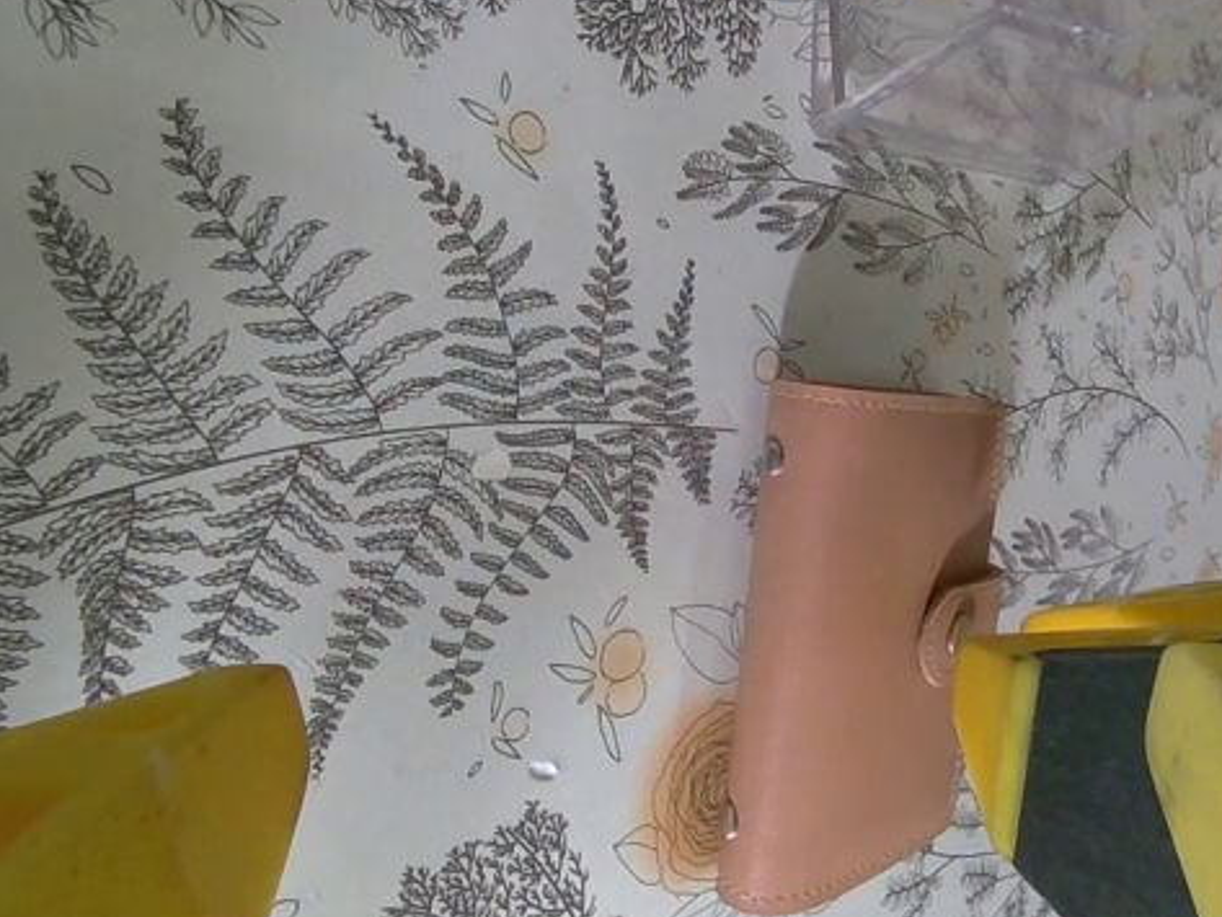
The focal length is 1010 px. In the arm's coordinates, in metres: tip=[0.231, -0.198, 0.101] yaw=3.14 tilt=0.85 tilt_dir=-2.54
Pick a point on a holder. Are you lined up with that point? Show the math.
Holder: at (866, 647)
Spot straight below the gripper: (346, 557)
Offset right in the picture ≈ 0.097 m
Offset up in the picture ≈ -0.031 m
Picture right, in the arm's axes = (cos(yaw), sin(yaw)) = (cos(3.14), sin(3.14)) = (-1.000, 0.002)
Picture up, in the arm's axes = (-sin(yaw), cos(yaw)) = (-0.002, -1.000)
Move = offset right · picture right + offset up · picture up = 0.097 · (-1.000, 0.002) + (-0.031) · (-0.002, -1.000) = (-0.097, 0.031) m
Target = tip + move = (0.231, -0.198) + (-0.097, 0.031) = (0.134, -0.167) m
Length of the move = √((-0.097)² + 0.031²) = 0.102 m
Lined up (within 0.02 m)? 0.102 ≥ 0.02, so no
